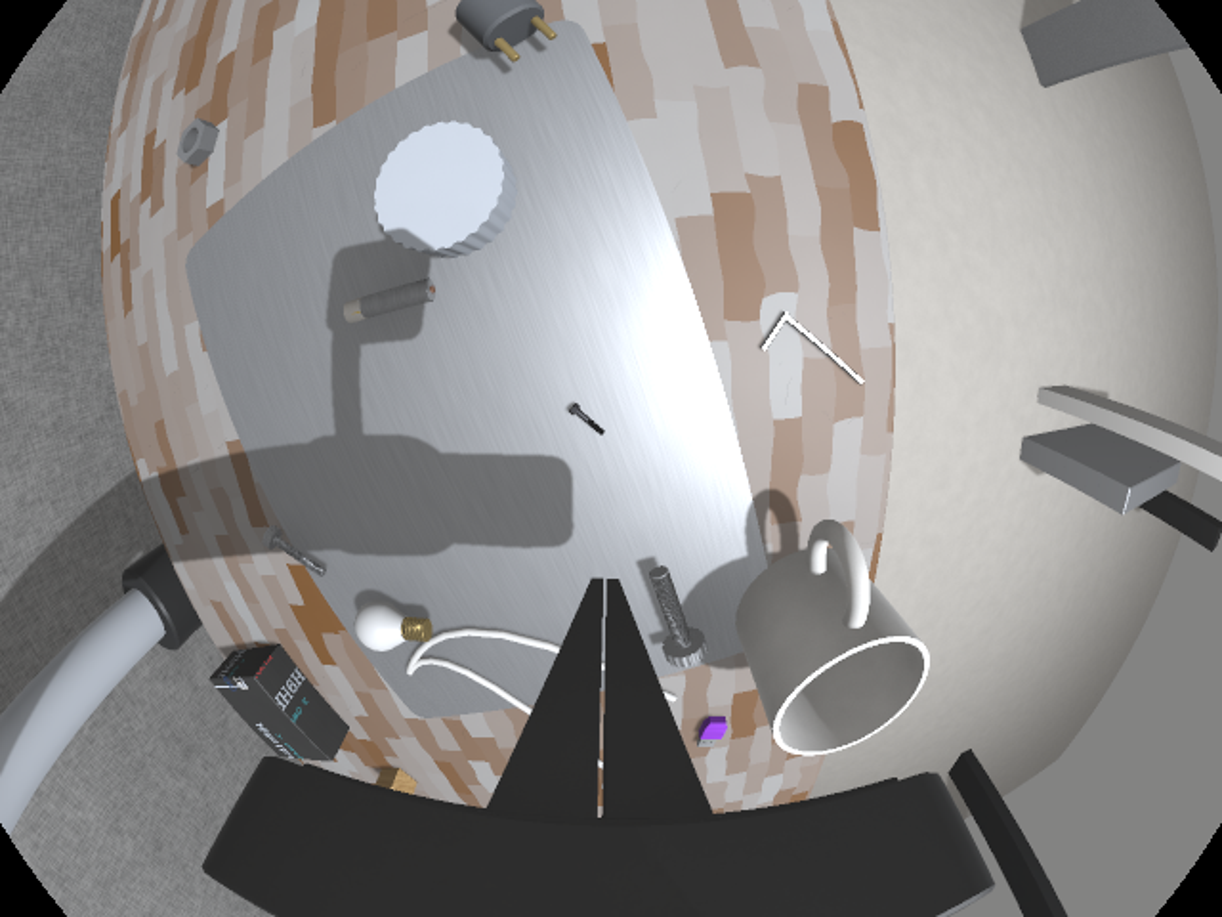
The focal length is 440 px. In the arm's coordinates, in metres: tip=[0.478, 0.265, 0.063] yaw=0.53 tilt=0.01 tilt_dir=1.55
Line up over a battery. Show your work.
Battery: pixel (390, 300)
Going straight down, the gripper lands at: (606, 498)
Offset right in the image ≈ -0.095 m
Offset up in the image ≈ 0.093 m
Image right, in the arm's axes = (cos(yaw), sin(yaw)) = (cos(0.53), sin(0.53)) = (0.863, 0.506)
Image up, in the arm's axes = (-sin(yaw), cos(yaw)) = (-0.506, 0.863)
Move = offset right · image right + offset up · image up = -0.095 · (0.863, 0.506) + 0.093 · (-0.506, 0.863) = (-0.129, 0.032) m
New position = tip + move = (0.478, 0.265) + (-0.129, 0.032) = (0.349, 0.297) m
Distance to move = √((-0.129)² + 0.032²) = 0.133 m
Lined up before moving (within 0.02 m)? 0.133 ≥ 0.02, so no
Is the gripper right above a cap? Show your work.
Cap: pixel (445, 190)
Going straight down, the gripper lands at: (606, 498)
Offset right in the image ≈ -0.064 m
Offset up in the image ≈ 0.135 m
Image right, in the arm's axes = (cos(yaw), sin(yaw)) = (cos(0.53), sin(0.53)) = (0.863, 0.506)
Image up, in the arm's axes = (-sin(yaw), cos(yaw)) = (-0.506, 0.863)
Move = offset right · image right + offset up · image up = -0.064 · (0.863, 0.506) + 0.135 · (-0.506, 0.863) = (-0.124, 0.084) m
New position = tip + move = (0.478, 0.265) + (-0.124, 0.084) = (0.354, 0.349) m
Distance to move = √((-0.124)² + 0.084²) = 0.150 m
Lined up (within 0.02 m)? 0.150 ≥ 0.02, so no
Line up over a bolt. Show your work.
Bolt: pixel (587, 419)
Going straight down, the gripper lands at: (606, 498)
Offset right in the image ≈ -0.009 m
Offset up in the image ≈ 0.039 m
Image right, in the arm's axes = (cos(yaw), sin(yaw)) = (cos(0.53), sin(0.53)) = (0.863, 0.506)
Image up, in the arm's axes = (-sin(yaw), cos(yaw)) = (-0.506, 0.863)
Move = offset right · image right + offset up · image up = -0.009 · (0.863, 0.506) + 0.039 · (-0.506, 0.863) = (-0.028, 0.029) m
New position = tip + move = (0.478, 0.265) + (-0.028, 0.029) = (0.450, 0.294) m
Distance to move = √((-0.028)² + 0.029²) = 0.040 m
Lined up before moving (within 0.02 m)? 0.040 ≥ 0.02, so no
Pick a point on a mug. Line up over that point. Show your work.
Mug: pixel (818, 633)
Going straight down, the gripper lands at: (606, 498)
Offset right in the image ≈ 0.091 m
Offset up in the image ≈ -0.037 m
Image right, in the arm's axes = (cos(yaw), sin(yaw)) = (cos(0.53), sin(0.53)) = (0.863, 0.506)
Image up, in the arm's axes = (-sin(yaw), cos(yaw)) = (-0.506, 0.863)
Move = offset right · image right + offset up · image up = 0.091 · (0.863, 0.506) + (-0.037) · (-0.506, 0.863) = (0.097, 0.014) m
New position = tip + move = (0.478, 0.265) + (0.097, 0.014) = (0.575, 0.279) m
Distance to move = √(0.097² + 0.014²) = 0.098 m
Lined up before moving (within 0.02 m)? 0.098 ≥ 0.02, so no
